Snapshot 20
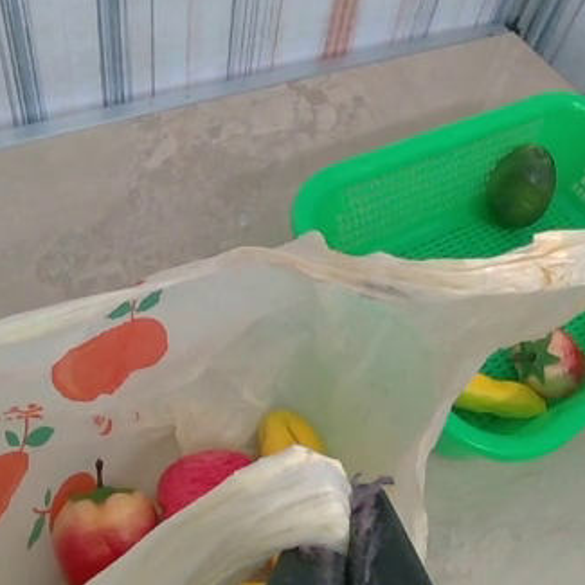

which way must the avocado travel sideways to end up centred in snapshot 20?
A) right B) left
B
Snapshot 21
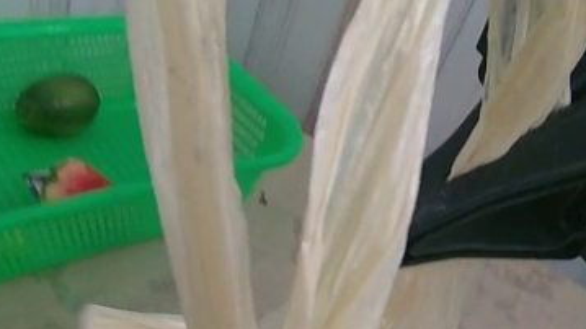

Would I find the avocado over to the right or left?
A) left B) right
A
